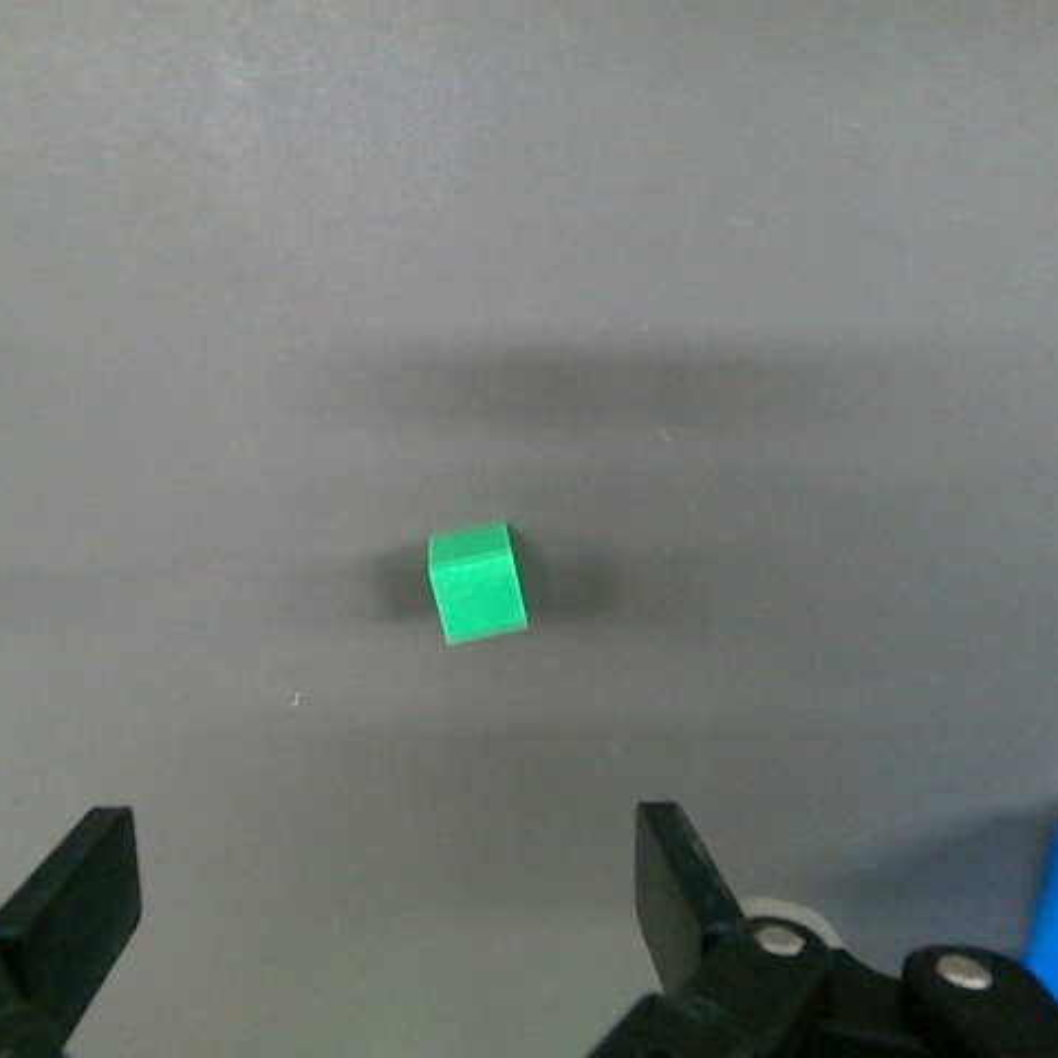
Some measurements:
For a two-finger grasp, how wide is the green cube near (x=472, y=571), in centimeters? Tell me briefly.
The green cube near (x=472, y=571): about 3.4 centimetres.
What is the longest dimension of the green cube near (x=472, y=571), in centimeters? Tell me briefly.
4.8 centimetres end to end.
